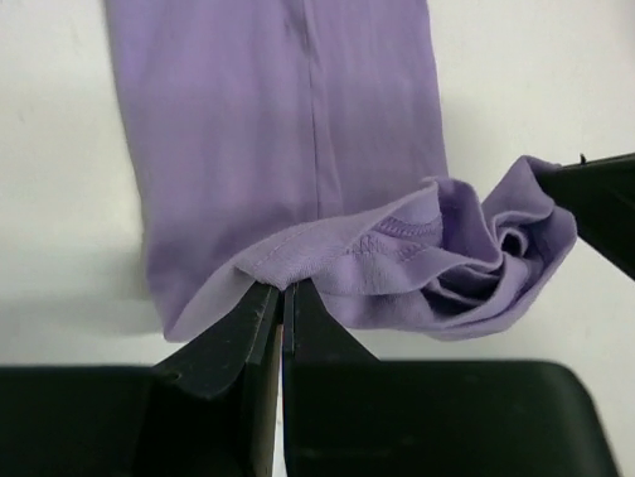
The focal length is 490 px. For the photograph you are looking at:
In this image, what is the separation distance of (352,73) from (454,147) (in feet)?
0.30

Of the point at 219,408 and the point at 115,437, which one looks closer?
the point at 115,437

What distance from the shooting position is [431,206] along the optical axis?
184 millimetres

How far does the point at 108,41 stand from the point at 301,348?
0.23 metres

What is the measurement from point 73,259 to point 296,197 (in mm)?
125

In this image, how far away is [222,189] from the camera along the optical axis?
0.28m

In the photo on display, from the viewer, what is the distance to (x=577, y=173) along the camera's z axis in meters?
0.22

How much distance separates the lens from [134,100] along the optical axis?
259 mm

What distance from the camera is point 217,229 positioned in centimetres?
27.2

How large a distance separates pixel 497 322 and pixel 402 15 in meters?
0.24

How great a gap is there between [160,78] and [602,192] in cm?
22.4

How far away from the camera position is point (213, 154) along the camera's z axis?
276 mm

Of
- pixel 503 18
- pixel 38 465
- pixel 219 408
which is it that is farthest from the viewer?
pixel 503 18

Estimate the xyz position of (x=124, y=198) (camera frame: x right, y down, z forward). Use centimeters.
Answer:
(-10.1, -2.1, 25.6)

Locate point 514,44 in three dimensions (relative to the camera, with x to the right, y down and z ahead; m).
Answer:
(0.153, -0.151, 0.387)

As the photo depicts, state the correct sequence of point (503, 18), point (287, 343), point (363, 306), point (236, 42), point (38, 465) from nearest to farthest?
1. point (38, 465)
2. point (287, 343)
3. point (363, 306)
4. point (236, 42)
5. point (503, 18)

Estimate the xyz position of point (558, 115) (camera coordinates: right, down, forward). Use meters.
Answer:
(0.195, -0.100, 0.406)

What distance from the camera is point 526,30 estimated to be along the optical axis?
393 mm

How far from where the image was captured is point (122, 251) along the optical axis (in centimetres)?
25.5

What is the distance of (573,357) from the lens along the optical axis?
1.324 ft

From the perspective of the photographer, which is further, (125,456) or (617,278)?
(617,278)

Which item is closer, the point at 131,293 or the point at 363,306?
the point at 363,306

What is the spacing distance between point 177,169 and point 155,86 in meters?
0.05
